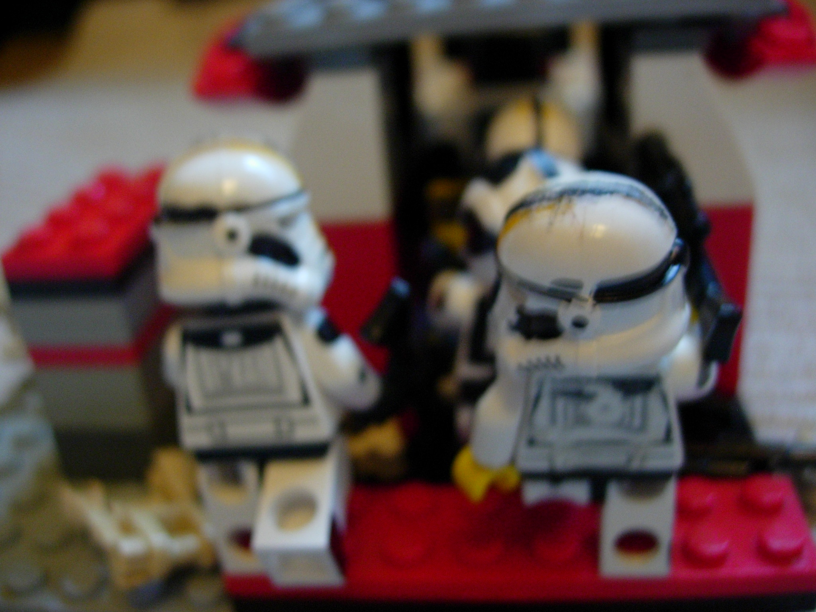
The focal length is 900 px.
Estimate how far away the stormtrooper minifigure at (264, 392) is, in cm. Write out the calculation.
Opposite edges: (216, 141), (323, 587)
Actual span ≈ 4.6 cm
Span in the image = √((323 - 216)² + (587 - 141)²) = 459 px
Distance from the camera = focal length · actual span / span in the image = 900 · 4.6 / 459 = 9.0 cm
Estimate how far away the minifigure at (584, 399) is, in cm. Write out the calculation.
Opposite edges: (670, 215), (603, 576)
Actual span ≈ 3.5 cm
Span in the image = √((670 - 603)² + (576 - 215)²) = 367 px
Distance from the camera = focal length · actual span / span in the image = 900 · 3.5 / 367 = 8.6 cm
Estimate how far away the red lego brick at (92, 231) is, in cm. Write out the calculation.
Opposite edges: (10, 282), (161, 167)
Actual span ≈ 2.8 cm
Span in the image = √((161 - 10)² + (282 - 167)²) = 190 px
Distance from the camera = focal length · actual span / span in the image = 900 · 2.8 / 190 = 13.3 cm
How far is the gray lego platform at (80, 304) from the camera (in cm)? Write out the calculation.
Opposite edges: (15, 324), (156, 284)
Actual span ≈ 2.2 cm
Span in the image = √((156 - 15)² + (324 - 284)²) = 147 px
Distance from the camera = focal length · actual span / span in the image = 900 · 2.2 / 147 = 13.5 cm
